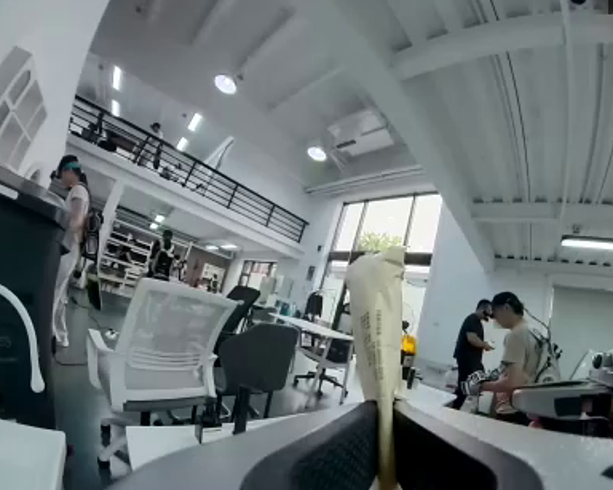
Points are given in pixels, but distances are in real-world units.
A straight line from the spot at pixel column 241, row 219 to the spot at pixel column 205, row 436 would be 6.31 m long.
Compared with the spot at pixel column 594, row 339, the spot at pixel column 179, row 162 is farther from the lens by 4.00 m.
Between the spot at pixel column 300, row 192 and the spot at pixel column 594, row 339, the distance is 8.18 m.
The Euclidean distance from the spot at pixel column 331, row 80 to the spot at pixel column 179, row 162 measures 3.88 m.
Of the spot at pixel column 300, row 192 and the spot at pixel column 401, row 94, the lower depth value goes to the spot at pixel column 401, row 94.
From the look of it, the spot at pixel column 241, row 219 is 6.62 m from the camera.
